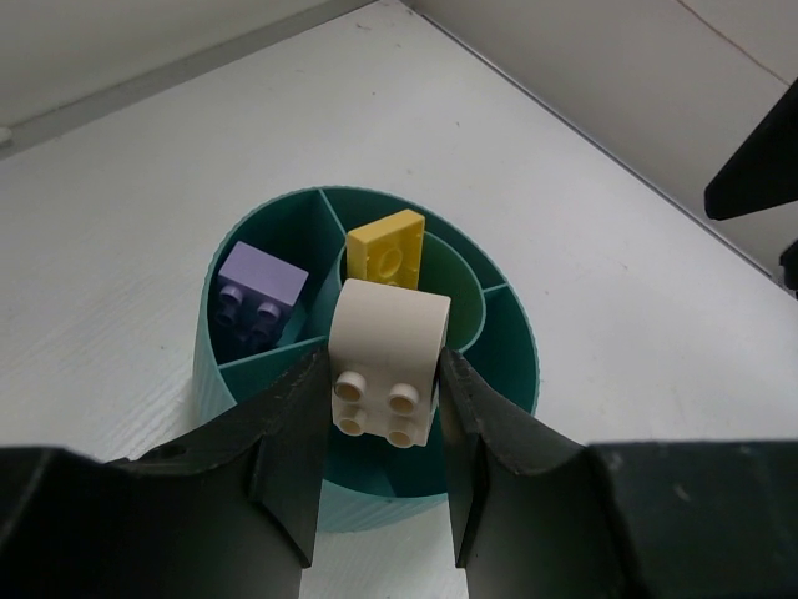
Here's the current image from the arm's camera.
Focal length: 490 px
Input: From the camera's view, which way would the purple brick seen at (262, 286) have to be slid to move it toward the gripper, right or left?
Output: right
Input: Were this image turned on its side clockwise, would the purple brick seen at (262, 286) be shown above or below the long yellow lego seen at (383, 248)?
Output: above
